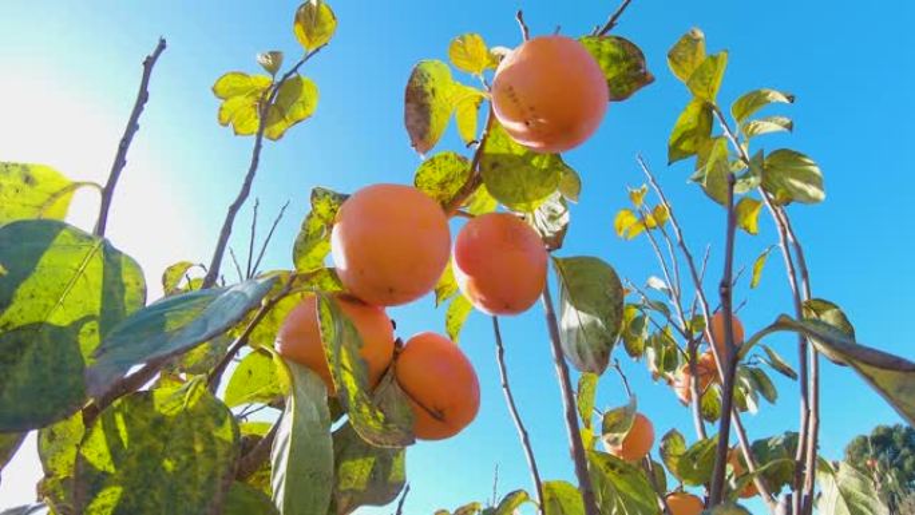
Operator: Teleop here, how wide is the persimmon at x=389, y=244 so I can set the jaws (cm)?
Robot: 7.4 cm
Operator: Say the depth of the persimmon at x=389, y=244. Give it in cm.
Robot: 59.0 cm
Operator: Can you estimate how wide the thin twig at x=249, y=174 actually is (cm)?
Robot: 0.6 cm
Operator: Could you check which is nearer to the camera, the green leaf at x=171, y=329 or the bare branch at x=127, y=138?
Robot: the green leaf
Operator: camera to the thin twig at x=249, y=174 distance pls
Give it in cm.
Robot: 76.0 cm
